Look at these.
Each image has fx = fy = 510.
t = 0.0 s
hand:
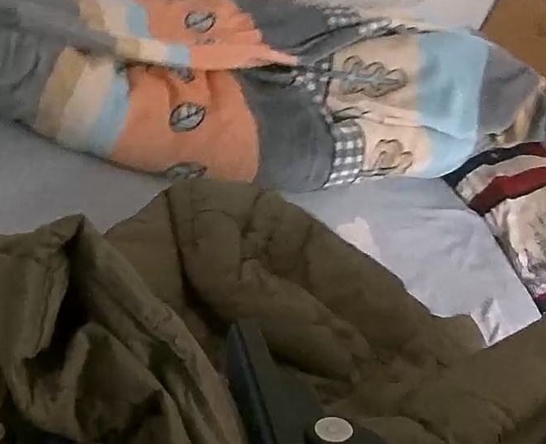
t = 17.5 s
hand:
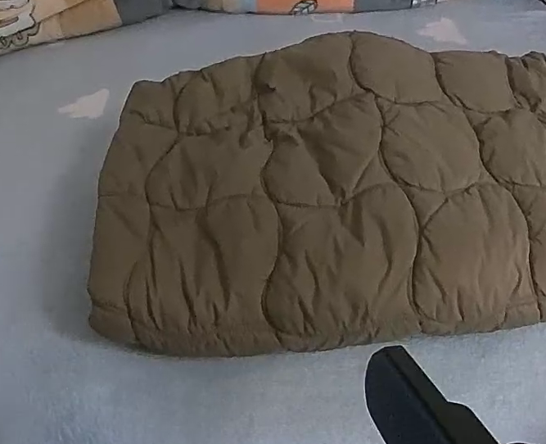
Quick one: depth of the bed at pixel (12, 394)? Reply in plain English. It's roughly 34.1cm from the lens.
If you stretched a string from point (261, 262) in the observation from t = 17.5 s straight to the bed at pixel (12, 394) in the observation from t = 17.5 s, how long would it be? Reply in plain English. approx 22.1cm
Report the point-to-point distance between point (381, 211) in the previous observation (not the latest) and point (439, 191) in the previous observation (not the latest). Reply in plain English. About 20.3cm.
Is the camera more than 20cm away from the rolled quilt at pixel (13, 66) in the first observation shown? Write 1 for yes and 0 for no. 1
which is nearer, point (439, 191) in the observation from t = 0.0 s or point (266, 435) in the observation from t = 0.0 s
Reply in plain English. The closer one is point (266, 435) in the observation from t = 0.0 s.
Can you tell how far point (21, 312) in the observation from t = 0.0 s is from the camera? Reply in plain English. I'd estimate 8.2cm.
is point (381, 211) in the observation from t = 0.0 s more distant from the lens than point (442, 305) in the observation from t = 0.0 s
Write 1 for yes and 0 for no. 1
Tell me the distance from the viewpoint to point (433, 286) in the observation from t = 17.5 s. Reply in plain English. Approximately 32.8cm.
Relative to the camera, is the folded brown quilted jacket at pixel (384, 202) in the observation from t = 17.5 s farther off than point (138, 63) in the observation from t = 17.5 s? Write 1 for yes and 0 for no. 0
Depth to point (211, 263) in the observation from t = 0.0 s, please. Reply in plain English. Its depth is about 34.7cm.
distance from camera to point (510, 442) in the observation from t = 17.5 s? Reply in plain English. 32.1cm.
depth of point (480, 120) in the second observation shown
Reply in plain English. That's 42.8cm.
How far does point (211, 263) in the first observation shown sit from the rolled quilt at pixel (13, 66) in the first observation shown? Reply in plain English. They're about 31.9cm apart.
